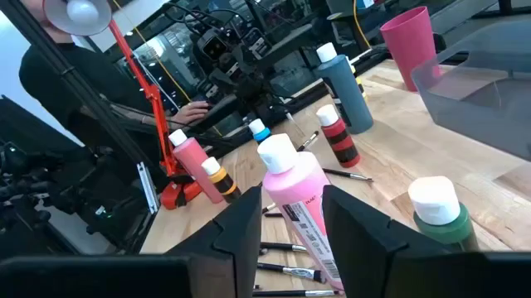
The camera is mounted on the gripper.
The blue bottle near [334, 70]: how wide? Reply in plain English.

Side to side, the width of the blue bottle near [334, 70] is about 4.7cm.

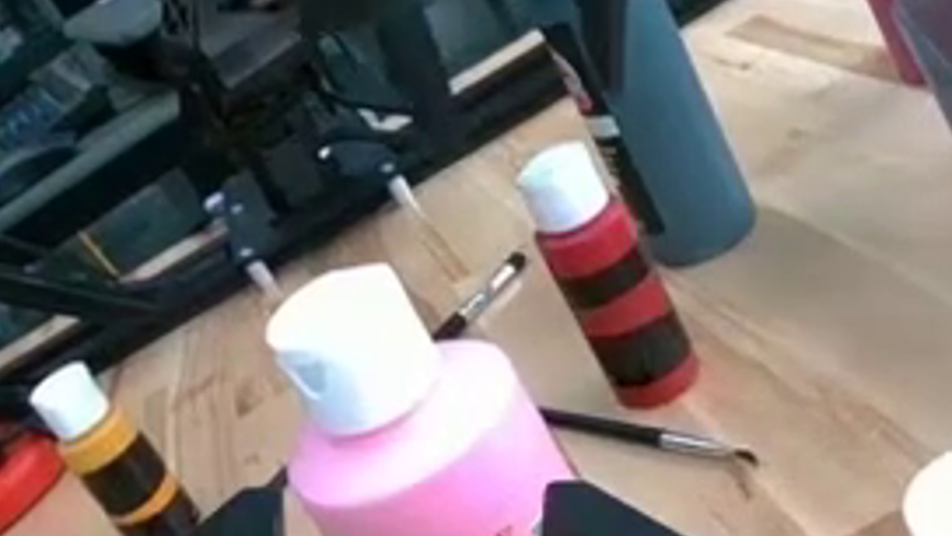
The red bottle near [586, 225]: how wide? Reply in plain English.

Side to side, the width of the red bottle near [586, 225] is about 3.2cm.

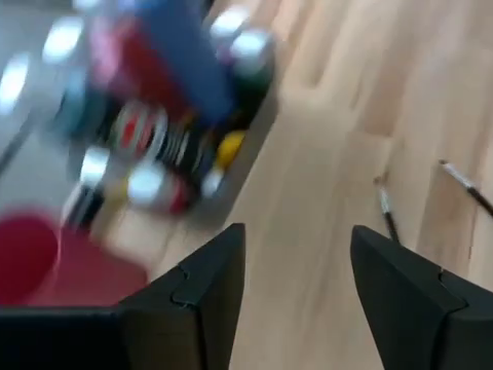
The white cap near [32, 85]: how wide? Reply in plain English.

Side to side, the width of the white cap near [32, 85] is about 3.4cm.

